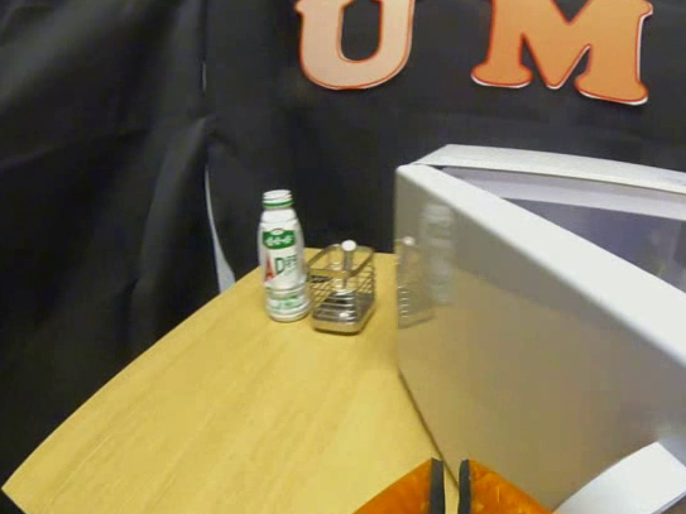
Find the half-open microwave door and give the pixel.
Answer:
(565,368)

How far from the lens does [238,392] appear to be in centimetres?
41.8

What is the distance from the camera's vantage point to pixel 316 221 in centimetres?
97.4

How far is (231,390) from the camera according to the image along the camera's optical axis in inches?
16.53

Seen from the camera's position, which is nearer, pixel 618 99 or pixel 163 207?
pixel 618 99

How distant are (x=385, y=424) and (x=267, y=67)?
2.868ft

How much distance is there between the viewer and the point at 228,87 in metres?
0.90

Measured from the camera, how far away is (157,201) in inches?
35.24

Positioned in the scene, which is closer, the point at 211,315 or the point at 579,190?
the point at 579,190

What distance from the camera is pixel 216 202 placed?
102.4 cm

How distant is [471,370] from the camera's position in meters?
0.22

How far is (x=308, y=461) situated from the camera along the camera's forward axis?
0.31 meters

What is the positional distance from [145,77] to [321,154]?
18.91 inches

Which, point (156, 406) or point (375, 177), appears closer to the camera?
point (156, 406)

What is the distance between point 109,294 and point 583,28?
114.3 centimetres

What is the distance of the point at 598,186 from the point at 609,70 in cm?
52.5

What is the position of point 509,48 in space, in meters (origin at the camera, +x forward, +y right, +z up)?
(0.661, 0.286, 0.476)

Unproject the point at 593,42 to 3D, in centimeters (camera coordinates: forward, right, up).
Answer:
(58.6, 43.3, 49.7)
